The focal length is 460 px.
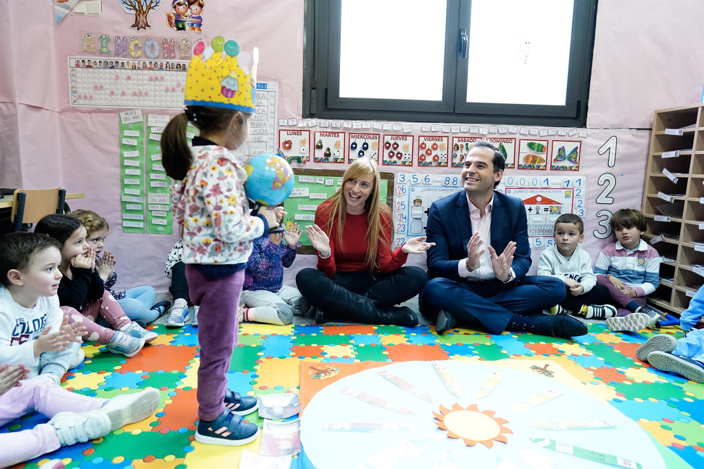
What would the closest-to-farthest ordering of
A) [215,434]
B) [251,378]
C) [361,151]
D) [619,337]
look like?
1. [215,434]
2. [251,378]
3. [619,337]
4. [361,151]

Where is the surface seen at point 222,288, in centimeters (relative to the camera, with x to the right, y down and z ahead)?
(-40, 17, 144)

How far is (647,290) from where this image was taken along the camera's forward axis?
10.1 feet

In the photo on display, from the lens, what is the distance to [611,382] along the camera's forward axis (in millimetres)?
2002

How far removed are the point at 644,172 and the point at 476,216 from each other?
4.98 feet

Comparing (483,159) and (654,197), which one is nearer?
(483,159)

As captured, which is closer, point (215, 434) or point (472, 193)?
point (215, 434)

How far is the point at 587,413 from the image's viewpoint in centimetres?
144

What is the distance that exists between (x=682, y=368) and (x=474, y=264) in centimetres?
104

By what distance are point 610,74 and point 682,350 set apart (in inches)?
81.1

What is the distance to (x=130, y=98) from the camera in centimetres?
309

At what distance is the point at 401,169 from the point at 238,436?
7.33 feet

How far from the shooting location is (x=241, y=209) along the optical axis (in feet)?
4.56

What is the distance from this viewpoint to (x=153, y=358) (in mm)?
2115

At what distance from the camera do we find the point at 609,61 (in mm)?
3295

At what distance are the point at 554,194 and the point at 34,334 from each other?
10.5 feet

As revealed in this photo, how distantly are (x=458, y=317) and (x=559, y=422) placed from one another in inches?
49.2

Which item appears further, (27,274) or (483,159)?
(483,159)

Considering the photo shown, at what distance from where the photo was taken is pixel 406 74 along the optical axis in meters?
3.32

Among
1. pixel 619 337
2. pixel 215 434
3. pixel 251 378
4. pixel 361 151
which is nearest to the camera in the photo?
pixel 215 434

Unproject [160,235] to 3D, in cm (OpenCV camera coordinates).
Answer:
(-134, 1, 325)

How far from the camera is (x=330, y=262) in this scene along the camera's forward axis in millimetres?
2729

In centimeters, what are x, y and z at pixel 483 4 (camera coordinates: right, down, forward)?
(93, -162, 326)
